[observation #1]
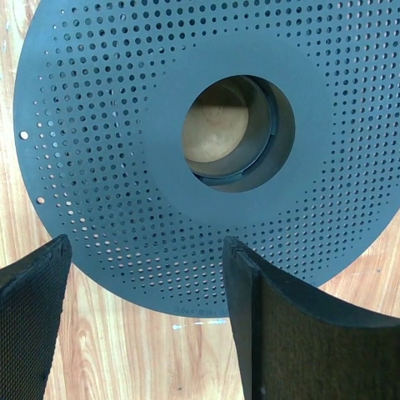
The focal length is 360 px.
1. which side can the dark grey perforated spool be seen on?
Left.
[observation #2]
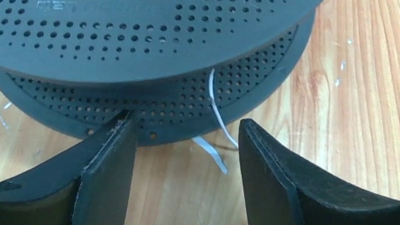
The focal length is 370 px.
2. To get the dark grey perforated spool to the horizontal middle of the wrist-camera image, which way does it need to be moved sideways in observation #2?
Right.
